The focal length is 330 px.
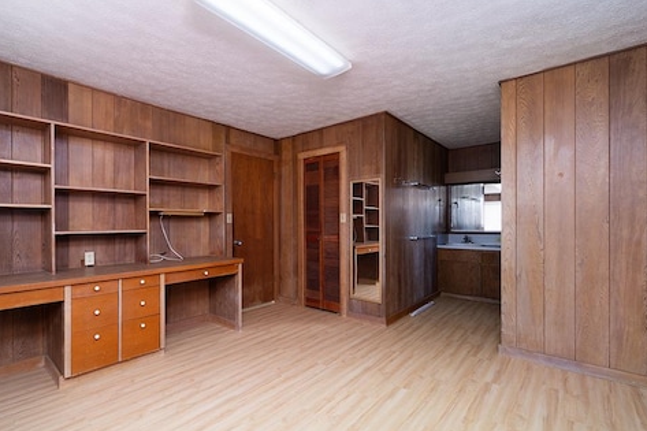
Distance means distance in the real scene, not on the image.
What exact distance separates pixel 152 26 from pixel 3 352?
8.90ft

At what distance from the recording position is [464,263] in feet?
18.4

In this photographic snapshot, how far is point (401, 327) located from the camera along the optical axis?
3894mm

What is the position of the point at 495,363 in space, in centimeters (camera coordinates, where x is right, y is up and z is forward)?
(143, -127, 300)

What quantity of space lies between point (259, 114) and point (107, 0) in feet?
6.85

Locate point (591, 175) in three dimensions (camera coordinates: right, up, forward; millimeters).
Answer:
(2078, 307, 2925)

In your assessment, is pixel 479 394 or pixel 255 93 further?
pixel 255 93

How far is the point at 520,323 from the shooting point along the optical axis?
3.15 m

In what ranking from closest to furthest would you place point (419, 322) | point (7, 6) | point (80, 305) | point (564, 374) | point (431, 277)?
point (7, 6)
point (80, 305)
point (564, 374)
point (419, 322)
point (431, 277)

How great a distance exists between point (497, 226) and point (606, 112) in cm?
356

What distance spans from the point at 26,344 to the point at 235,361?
1.73m

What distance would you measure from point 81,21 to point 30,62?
0.88m

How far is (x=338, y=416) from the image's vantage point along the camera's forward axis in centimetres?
204

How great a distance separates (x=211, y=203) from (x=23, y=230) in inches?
74.0

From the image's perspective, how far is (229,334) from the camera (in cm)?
341

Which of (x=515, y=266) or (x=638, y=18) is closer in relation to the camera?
(x=638, y=18)

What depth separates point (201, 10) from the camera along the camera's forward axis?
1906 mm

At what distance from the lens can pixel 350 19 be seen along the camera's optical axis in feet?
6.96

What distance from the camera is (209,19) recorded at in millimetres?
1998

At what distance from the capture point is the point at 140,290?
8.48 feet

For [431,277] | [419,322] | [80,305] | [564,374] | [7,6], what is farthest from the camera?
[431,277]

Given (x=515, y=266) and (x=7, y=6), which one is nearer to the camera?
(x=7, y=6)

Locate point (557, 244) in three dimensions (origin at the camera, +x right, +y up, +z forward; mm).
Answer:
(1905, -247, 3025)
